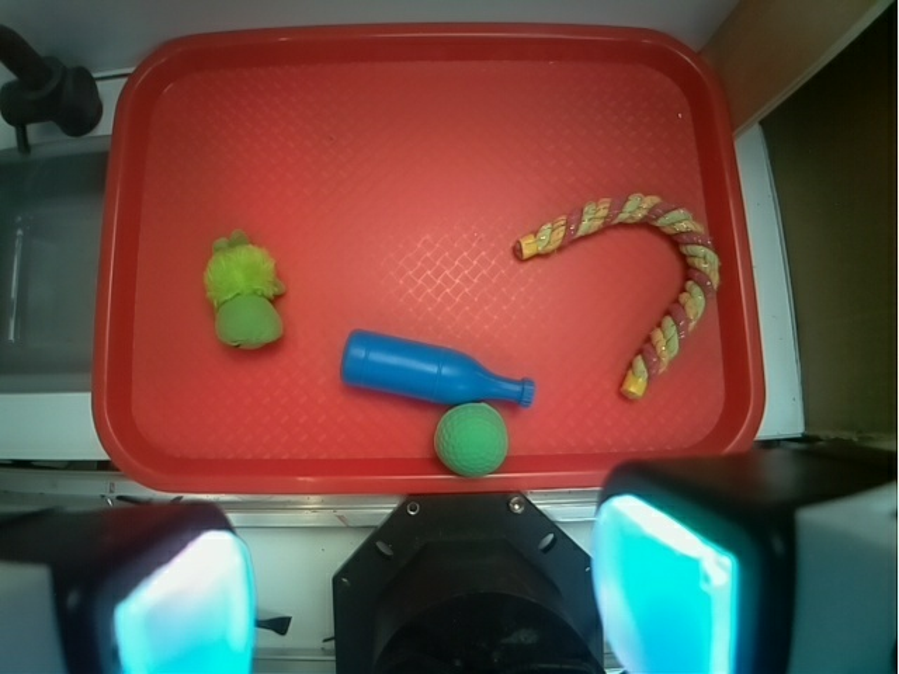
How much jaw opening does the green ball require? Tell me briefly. The width of the green ball is 0.040 m.
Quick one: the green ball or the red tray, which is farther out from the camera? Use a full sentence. Comparing the red tray with the green ball, the object at greater depth is the red tray.
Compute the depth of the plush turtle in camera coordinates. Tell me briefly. The plush turtle is at a depth of 0.253 m.
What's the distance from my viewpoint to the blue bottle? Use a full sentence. In this image, the depth of the blue bottle is roughly 0.250 m.
